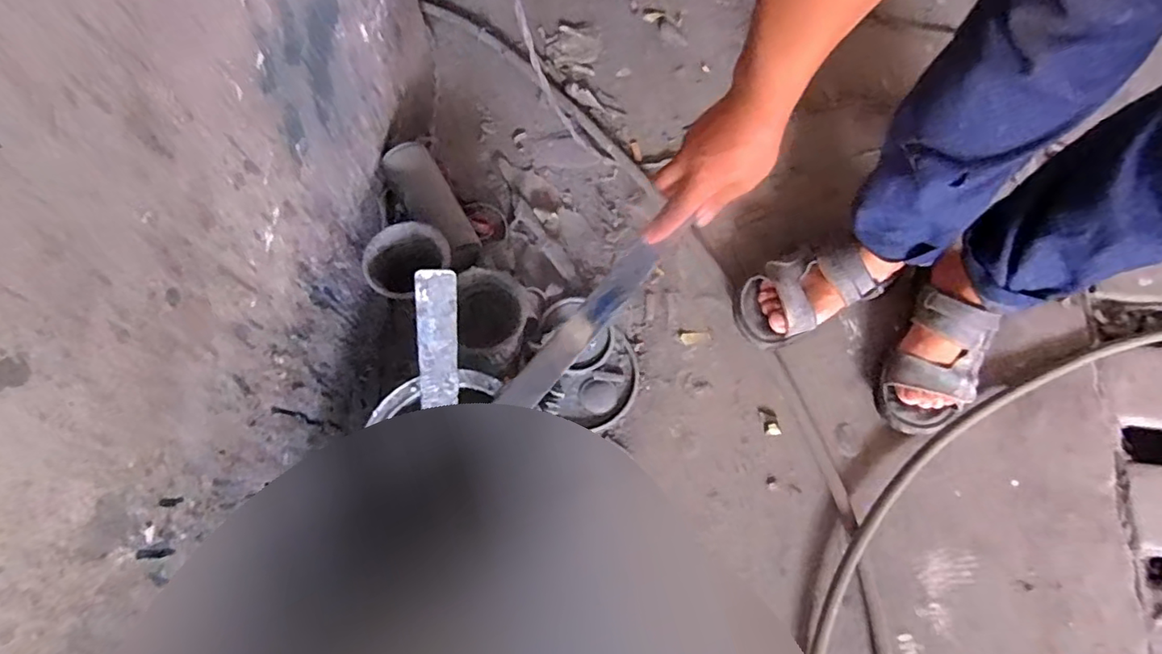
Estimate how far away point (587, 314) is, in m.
0.540
